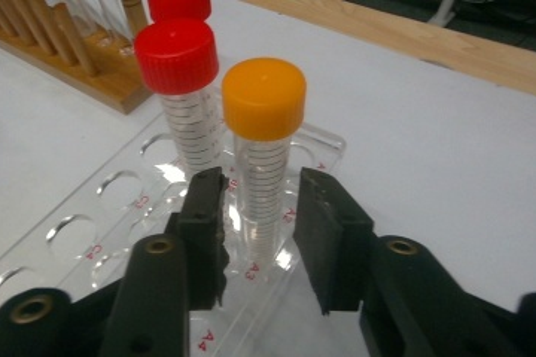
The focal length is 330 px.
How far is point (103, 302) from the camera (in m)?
0.066
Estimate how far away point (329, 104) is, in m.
0.246
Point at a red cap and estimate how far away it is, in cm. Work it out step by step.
Position in the image: (174, 45)
Endpoints: (139, 65), (215, 48)
Apparent span = √((215 - 139)² + (65 - 48)²) = 78 px
True span ≈ 1.9 cm
Distance = focal length · true span / apparent span = 330 · 1.9 / 78 = 8.0 cm
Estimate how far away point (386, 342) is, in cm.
6.5
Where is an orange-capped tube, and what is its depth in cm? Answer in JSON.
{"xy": [262, 88], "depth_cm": 7.6}
